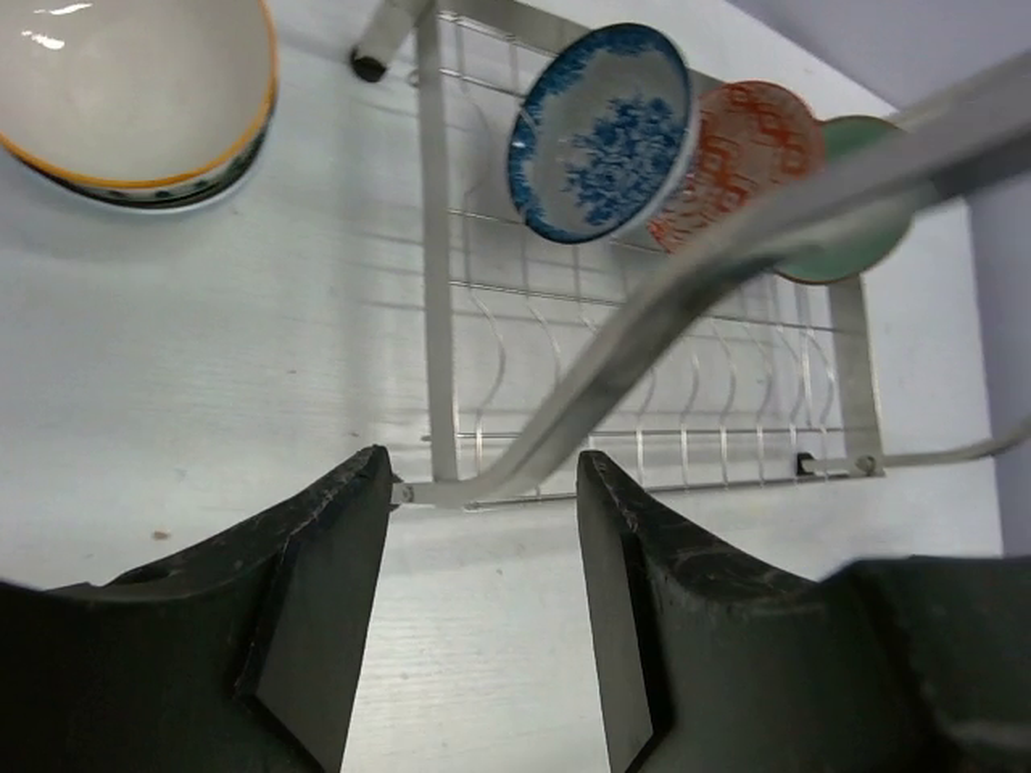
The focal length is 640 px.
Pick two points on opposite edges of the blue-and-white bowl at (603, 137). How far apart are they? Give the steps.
Actual size ~ 11.7 cm
Edge pixels: (529, 225), (675, 50)
Size in the image = sqrt((675 - 529)**2 + (225 - 50)**2) = 228 px
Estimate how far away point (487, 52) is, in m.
0.431
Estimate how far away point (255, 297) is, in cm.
33.1
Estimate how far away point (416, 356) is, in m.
0.374
